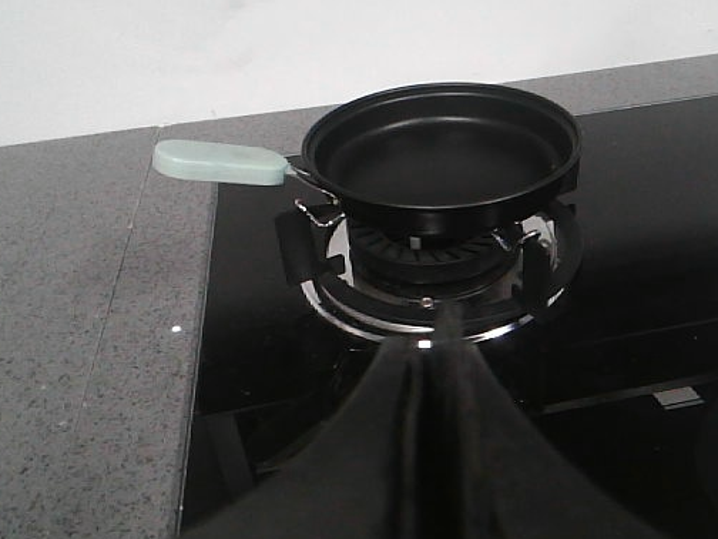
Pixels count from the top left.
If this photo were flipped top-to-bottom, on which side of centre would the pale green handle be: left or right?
left
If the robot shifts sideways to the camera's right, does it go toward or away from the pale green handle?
away from
